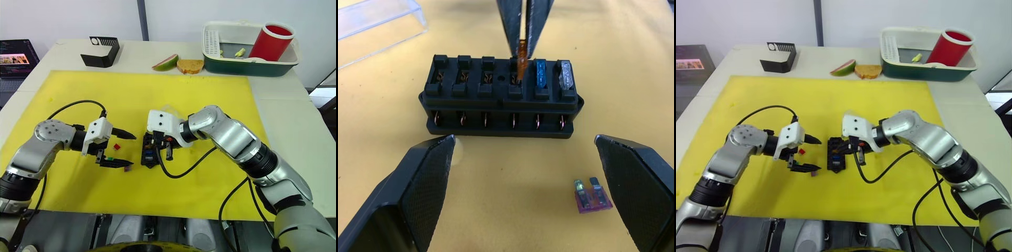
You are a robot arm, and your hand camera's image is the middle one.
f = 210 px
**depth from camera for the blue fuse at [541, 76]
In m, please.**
That's 0.119m.

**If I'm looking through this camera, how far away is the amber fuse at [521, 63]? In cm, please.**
It's about 11.1cm away.

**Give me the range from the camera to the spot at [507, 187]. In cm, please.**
Around 11.9cm.

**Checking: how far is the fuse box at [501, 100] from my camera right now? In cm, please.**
The depth is 11.7cm.

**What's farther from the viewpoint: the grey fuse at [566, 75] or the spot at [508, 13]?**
Looks like the grey fuse at [566, 75].

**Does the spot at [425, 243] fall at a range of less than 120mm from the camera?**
Yep.

